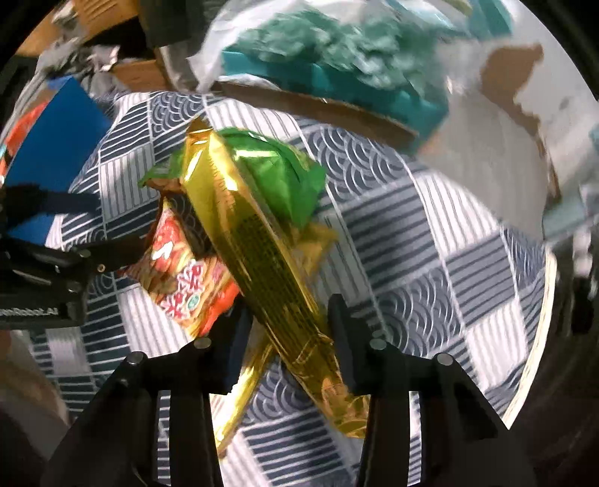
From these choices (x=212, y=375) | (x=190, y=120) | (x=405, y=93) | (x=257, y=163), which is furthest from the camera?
(x=405, y=93)

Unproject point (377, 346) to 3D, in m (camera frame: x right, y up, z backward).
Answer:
(0.032, -0.038, -0.074)

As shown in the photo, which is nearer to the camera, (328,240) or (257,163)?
(257,163)

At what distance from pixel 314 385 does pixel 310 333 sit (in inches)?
1.35

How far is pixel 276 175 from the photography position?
13.2 centimetres

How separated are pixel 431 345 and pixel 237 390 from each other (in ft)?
0.516

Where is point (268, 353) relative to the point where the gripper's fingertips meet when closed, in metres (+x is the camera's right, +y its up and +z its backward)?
(-0.014, -0.034, -0.004)

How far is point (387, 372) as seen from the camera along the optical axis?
0.198 feet

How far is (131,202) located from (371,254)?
0.743 feet

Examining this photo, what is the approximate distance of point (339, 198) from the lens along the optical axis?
180mm

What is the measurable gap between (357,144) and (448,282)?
14.3 centimetres

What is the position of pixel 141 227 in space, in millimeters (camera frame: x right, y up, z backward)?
(-139, 14, -185)

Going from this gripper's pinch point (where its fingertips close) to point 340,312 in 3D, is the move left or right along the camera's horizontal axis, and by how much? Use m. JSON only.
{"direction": "right", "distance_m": 0.021}

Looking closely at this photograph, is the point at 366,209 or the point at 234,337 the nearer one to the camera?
the point at 234,337

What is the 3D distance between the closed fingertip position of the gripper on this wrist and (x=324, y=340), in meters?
0.029

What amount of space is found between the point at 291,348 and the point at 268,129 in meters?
0.174

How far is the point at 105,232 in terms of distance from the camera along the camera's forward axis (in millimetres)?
180

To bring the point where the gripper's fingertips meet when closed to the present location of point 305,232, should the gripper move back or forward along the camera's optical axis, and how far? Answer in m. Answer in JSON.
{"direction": "forward", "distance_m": 0.027}

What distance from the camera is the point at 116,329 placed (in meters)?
0.161

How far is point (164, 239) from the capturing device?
0.134 m

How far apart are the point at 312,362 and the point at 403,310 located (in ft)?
0.317

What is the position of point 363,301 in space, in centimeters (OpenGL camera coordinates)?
(5.7, -4.6, -16.9)

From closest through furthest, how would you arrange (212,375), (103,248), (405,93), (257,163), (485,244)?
(212,375), (103,248), (257,163), (485,244), (405,93)

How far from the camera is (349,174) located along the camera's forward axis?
17.8 centimetres

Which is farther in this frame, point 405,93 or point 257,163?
point 405,93

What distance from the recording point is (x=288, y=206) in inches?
5.31

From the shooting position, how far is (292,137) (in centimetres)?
18.4
